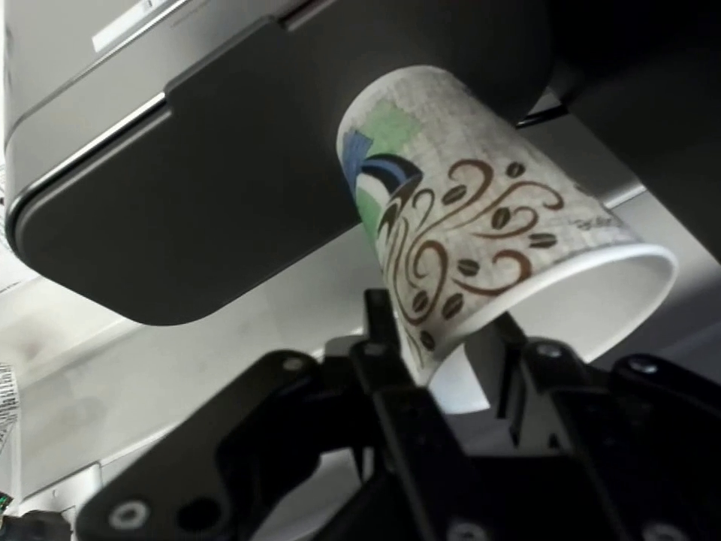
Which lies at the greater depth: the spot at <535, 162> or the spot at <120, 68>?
The spot at <120, 68> lies farther out.
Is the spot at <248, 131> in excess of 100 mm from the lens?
Yes
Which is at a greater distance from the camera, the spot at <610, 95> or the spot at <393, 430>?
It's the spot at <610, 95>.
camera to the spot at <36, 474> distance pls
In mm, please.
About 411 mm.
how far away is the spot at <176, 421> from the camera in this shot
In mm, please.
Maybe 402 mm.
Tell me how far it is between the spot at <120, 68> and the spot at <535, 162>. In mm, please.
About 159 mm, straight-line.
